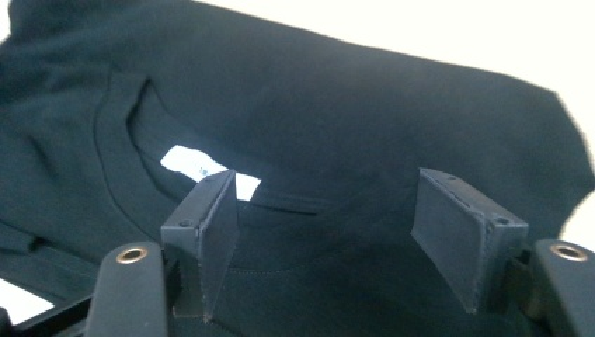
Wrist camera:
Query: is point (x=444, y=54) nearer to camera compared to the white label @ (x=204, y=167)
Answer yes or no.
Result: no
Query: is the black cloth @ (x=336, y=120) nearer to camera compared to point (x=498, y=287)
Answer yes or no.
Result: no
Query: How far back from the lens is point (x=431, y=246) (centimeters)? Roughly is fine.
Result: The camera is 9 cm from point (x=431, y=246).
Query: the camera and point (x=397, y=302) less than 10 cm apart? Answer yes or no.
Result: no
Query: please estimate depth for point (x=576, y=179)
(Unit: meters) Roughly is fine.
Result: Approximately 0.18 m.
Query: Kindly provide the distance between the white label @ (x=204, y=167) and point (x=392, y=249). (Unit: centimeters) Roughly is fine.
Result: Somewhere around 12 cm.
